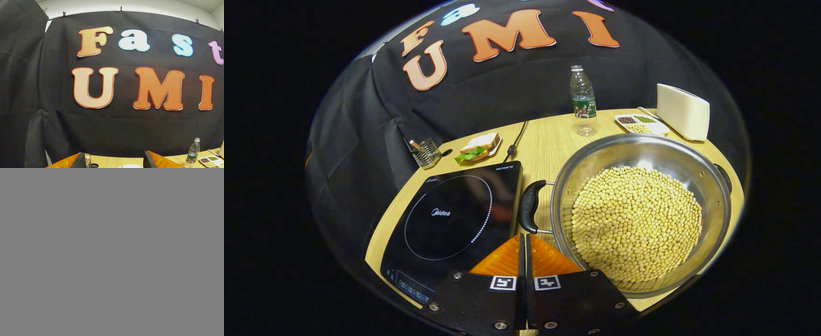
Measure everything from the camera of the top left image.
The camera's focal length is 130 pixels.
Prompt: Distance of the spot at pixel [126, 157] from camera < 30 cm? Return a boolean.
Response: False

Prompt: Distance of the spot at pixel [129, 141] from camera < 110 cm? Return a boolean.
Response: True

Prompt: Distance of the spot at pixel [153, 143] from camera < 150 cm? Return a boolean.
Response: True

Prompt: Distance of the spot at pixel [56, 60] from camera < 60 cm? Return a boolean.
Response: False

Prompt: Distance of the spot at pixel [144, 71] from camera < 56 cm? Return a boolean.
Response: False

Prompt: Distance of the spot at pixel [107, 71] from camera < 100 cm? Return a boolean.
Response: True

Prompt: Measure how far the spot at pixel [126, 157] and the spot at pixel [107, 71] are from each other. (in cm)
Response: 71.8 cm

